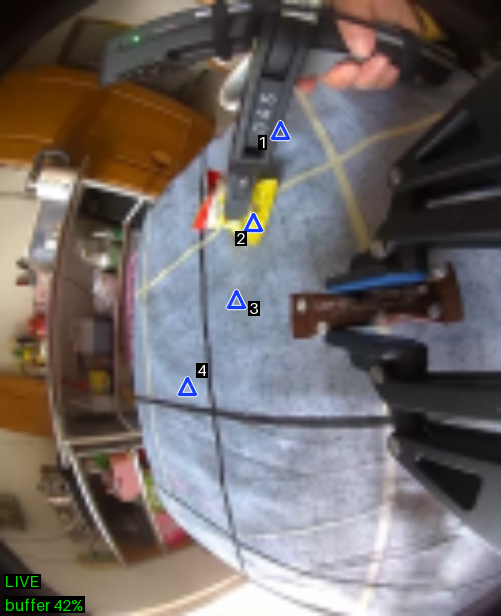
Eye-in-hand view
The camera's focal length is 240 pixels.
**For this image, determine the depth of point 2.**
About 0.171 m.

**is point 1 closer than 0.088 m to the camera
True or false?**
False.

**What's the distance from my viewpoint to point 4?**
About 0.233 m.

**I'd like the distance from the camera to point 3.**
About 0.190 m.

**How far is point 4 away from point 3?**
About 0.117 m.

